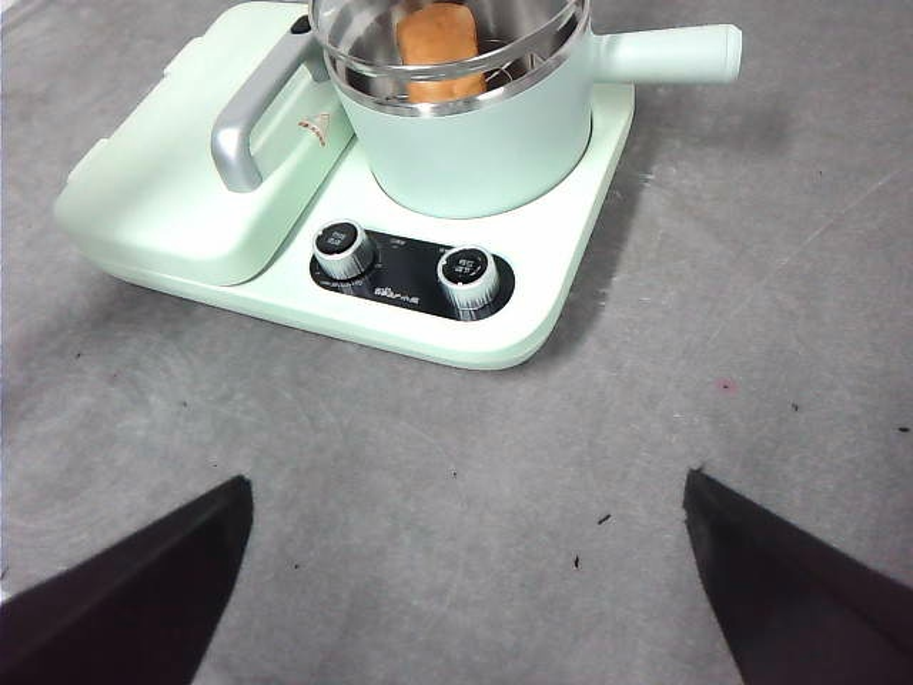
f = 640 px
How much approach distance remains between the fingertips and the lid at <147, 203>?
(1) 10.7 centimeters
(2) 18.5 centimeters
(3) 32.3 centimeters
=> (3)
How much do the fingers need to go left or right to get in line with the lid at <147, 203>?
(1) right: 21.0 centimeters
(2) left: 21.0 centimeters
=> (2)
